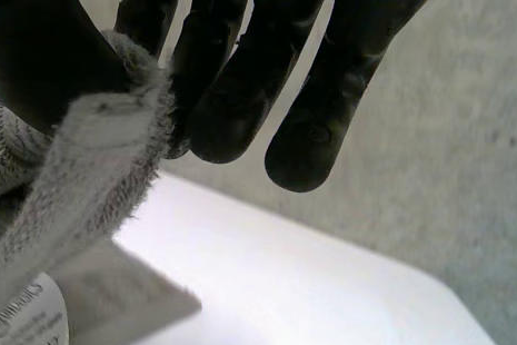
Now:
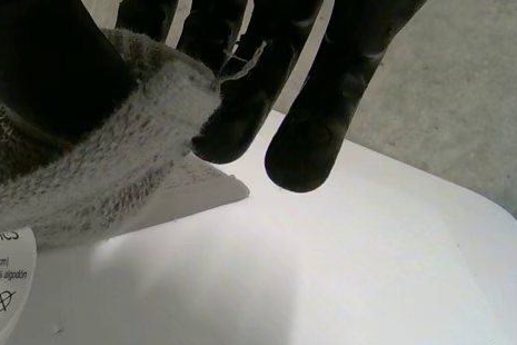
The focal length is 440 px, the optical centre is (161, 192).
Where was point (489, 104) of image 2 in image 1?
[423, 190]
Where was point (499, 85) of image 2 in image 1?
[430, 173]
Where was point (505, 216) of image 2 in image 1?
[447, 294]
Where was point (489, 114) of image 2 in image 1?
[424, 199]
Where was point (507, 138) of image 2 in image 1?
[442, 220]
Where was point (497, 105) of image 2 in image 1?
[430, 191]
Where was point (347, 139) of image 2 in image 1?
[301, 223]
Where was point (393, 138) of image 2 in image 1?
[342, 221]
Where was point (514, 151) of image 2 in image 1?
[449, 232]
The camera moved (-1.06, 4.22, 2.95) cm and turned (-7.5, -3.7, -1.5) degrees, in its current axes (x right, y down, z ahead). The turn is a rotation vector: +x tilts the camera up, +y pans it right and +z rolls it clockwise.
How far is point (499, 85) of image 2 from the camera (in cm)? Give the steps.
Match in image 1: (430, 173)
Lens distortion: too large to triangulate
Depth ≈ 55.0 cm
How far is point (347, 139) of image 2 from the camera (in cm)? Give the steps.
Match in image 1: (301, 223)
Lens distortion: small
With the camera's turn undone = (301, 223) rotated by (7.5, 3.7, 1.5) degrees = (333, 169)
Parallax in y = 169 − 139 = 30 px
Pixels from centre = 169 − 192 = -23 px
Depth = (focal length × move down − pixels from centre × move ahead) / parallax = (440 × 4.22 − (-23) × 2.95) / 30 = (1856.8 − (-67.85)) / 30 = 1924.65 / 30 = 64.2 cm
